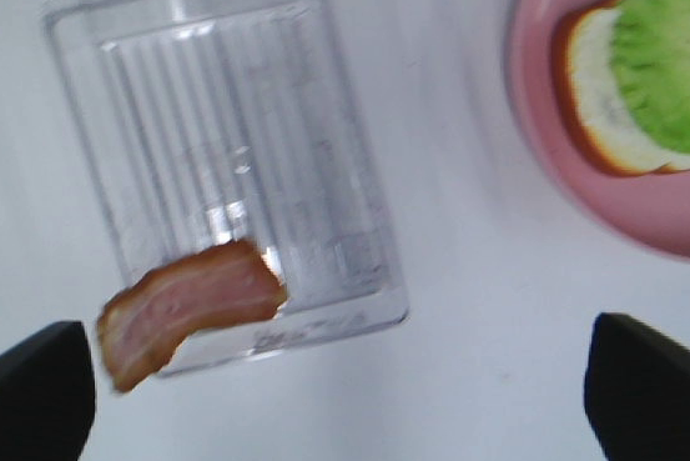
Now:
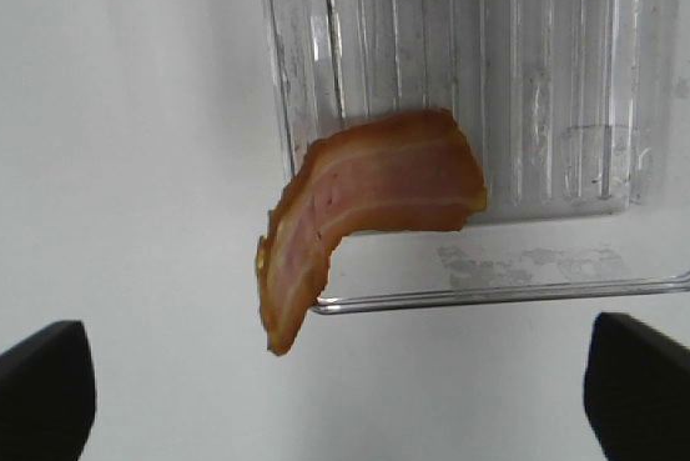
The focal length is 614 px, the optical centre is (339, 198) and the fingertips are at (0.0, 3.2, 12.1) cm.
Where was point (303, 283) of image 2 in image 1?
[144, 356]
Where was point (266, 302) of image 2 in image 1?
[105, 358]
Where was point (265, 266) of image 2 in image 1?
[102, 335]
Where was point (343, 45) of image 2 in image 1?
[169, 206]
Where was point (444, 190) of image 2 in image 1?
[255, 292]
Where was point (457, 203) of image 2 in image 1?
[266, 299]
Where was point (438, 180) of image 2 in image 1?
[250, 286]
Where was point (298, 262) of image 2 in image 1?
[138, 342]
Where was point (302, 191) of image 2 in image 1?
[137, 296]
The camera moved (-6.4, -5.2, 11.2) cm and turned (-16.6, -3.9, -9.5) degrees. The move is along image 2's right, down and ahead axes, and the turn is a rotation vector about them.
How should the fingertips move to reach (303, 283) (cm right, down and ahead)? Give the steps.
In image 1: (144, 356)
Lens distortion: small
Without the rotation = (144, 356) rotated by (16.6, 3.9, 9.5) degrees = (185, 145)
Disparity in y = 145 - 283 = -138 px
Pixels from centre = 145 - 198 = -53 px
Depth = (focal length * move down - pixels from centre * move ahead) / disparity = (614 * (-5.2) - (-53) * 11.2) / (-138) = (-3192.8 - (-593.6)) / (-138) = -2599.2 / (-138) = 18.8 cm
Right of the camera = (x - centre x) * depth / focal length = (303 - 339) * 18.8 / 614 = -1.1 cm
Down from the camera = (y - centre y) * depth / focal length = (283 - 198) * 18.8 / 614 = 2.6 cm
Offset = (right, down, depth) - fingertips = (-1.1, 2.6, 18.8) - (0.0, 3.2, 12.1) = (-1.1, -0.6, 6.7) cm
Between the fingers? no
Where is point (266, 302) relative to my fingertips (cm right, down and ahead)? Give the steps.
In image 1: (105, 358)
Lens distortion: small
Without the rotation = (105, 358) rotated by (16.6, 3.9, 9.5) degrees = (149, 141)
Disparity in y = 141 - 302 = -161 px
Pixels from centre = 141 - 198 = -57 px
Depth = (focal length * move down - pixels from centre * move ahead) / disparity = (614 * (-5.2) - (-57) * 11.2) / (-161) = (-3192.8 - (-638.4)) / (-161) = -2554.4 / (-161) = 15.9 cm
Right of the camera = (x - centre x) * depth / focal length = (266 - 339) * 15.9 / 614 = -1.9 cm
Down from the camera = (y - centre y) * depth / focal length = (302 - 198) * 15.9 / 614 = 2.7 cm
Offset = (right, down, depth) - fingertips = (-1.9, 2.7, 15.9) - (0.0, 3.2, 12.1) = (-1.9, -0.5, 3.8) cm
Between the fingers? no
